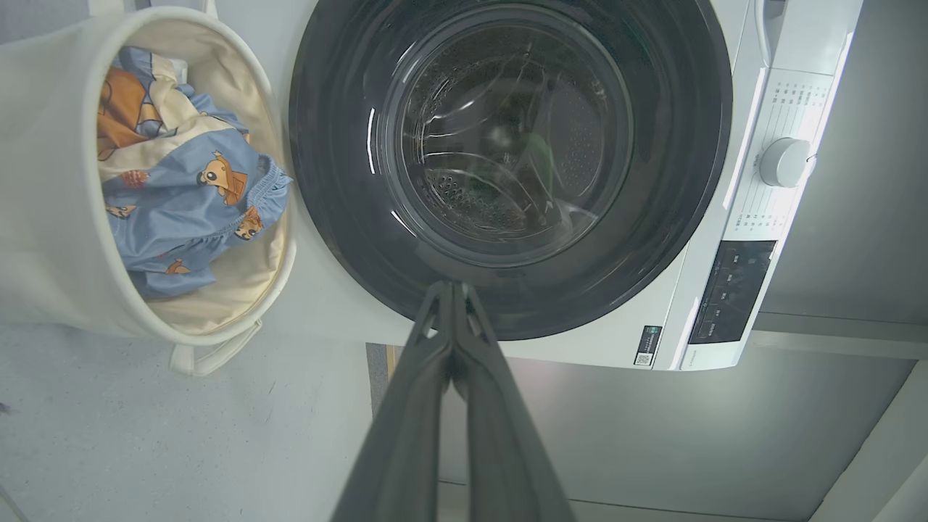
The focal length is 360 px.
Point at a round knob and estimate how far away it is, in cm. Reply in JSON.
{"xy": [784, 158], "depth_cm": 38.6}
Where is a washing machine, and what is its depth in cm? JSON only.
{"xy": [552, 147], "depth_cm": 43.8}
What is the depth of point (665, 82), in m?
0.37
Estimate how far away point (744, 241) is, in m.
0.43
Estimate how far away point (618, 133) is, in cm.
41.7
